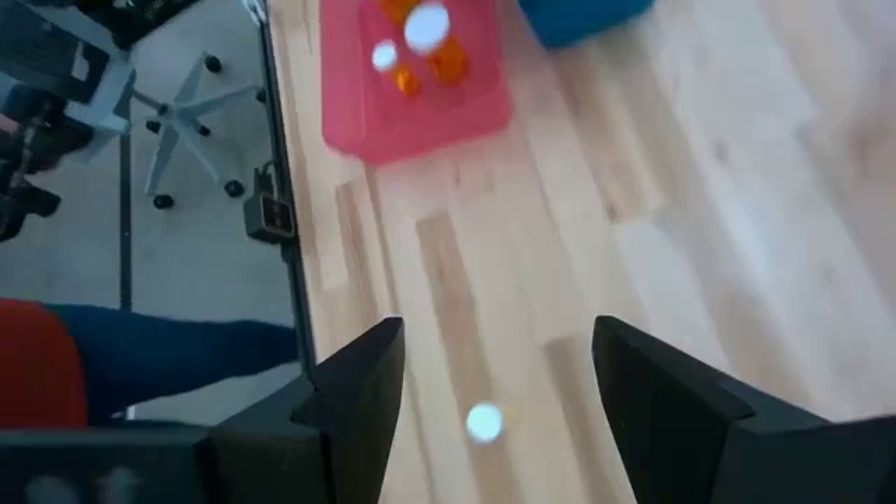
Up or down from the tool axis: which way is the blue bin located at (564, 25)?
up
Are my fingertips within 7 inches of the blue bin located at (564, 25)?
no
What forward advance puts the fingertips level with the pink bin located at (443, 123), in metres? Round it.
0.36
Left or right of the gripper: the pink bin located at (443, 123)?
left
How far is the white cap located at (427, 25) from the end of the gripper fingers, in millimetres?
404
